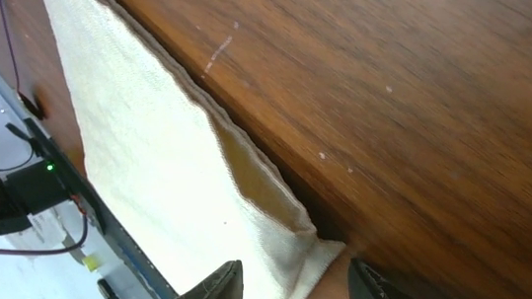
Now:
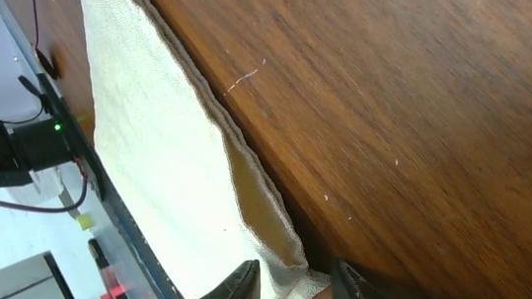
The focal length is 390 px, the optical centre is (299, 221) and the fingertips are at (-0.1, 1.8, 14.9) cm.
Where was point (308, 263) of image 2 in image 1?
[316, 227]
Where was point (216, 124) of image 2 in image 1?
[199, 106]
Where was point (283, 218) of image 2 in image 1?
[282, 187]
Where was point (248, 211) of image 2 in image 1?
[244, 185]
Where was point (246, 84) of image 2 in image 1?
[222, 57]
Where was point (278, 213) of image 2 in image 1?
[276, 183]
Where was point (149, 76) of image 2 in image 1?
[127, 82]
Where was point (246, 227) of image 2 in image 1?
[245, 200]
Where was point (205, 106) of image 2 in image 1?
[185, 90]
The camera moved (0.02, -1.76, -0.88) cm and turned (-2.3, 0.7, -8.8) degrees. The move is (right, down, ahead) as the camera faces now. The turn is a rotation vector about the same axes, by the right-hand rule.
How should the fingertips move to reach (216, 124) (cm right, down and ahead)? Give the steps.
Same point in image 1: (199, 106)
Lens distortion: small
Without the rotation = (199, 106) rotated by (2.3, -0.7, 8.8) degrees = (213, 74)
Shift in y = 74 - 124 = -50 px
Pixels from centre = 74 - 221 = -147 px
Depth = (focal length × move down - pixels from centre × move ahead) / shift = (390 × (-1.76) - (-147) × (-0.88)) / (-50) = (-686.4 - 129.36) / (-50) = -815.76 / (-50) = 16.3 cm
Right of the camera = (x - centre x) × depth / focal length = (216 - 299) × 16.3 / 390 = -3.5 cm
Down from the camera = (y - centre y) × depth / focal length = (124 - 221) × 16.3 / 390 = -4.1 cm
From the fingertips = (right, down, depth) - fingertips = (-3.5, -4.1, 16.3) - (-0.1, 1.8, 14.9) = (-3.4, -5.9, 1.4) cm
Is that point where the fingertips would close? no
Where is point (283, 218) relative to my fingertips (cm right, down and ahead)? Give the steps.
Same point in image 1: (282, 187)
Lens distortion: small
Without the rotation = (282, 187) rotated by (2.3, -0.7, 8.8) degrees = (284, 169)
Shift in y = 169 - 218 = -49 px
Pixels from centre = 169 - 221 = -52 px
Depth = (focal length × move down - pixels from centre × move ahead) / shift = (390 × (-1.76) - (-52) × (-0.88)) / (-49) = (-686.4 - 45.76) / (-49) = -732.16 / (-49) = 14.9 cm
Right of the camera = (x - centre x) × depth / focal length = (283 - 299) × 14.9 / 390 = -0.6 cm
Down from the camera = (y - centre y) × depth / focal length = (218 - 221) × 14.9 / 390 = -0.1 cm
From the fingertips = (right, down, depth) - fingertips = (-0.6, -0.1, 14.9) - (-0.1, 1.8, 14.9) = (-0.5, -1.9, 0.0) cm
Is that point where the fingertips would close? maybe
